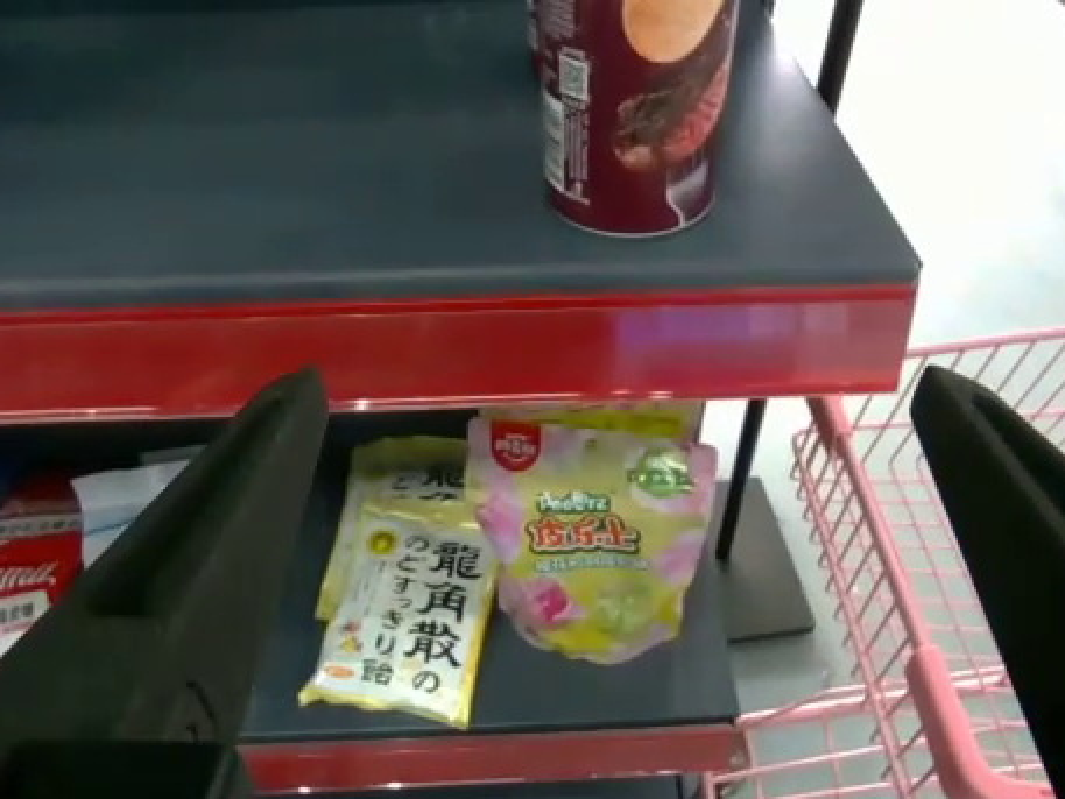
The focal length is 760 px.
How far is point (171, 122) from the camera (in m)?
0.362
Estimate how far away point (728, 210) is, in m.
0.305
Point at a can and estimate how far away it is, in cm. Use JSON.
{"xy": [635, 71], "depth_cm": 24.1}
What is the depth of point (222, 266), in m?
0.269
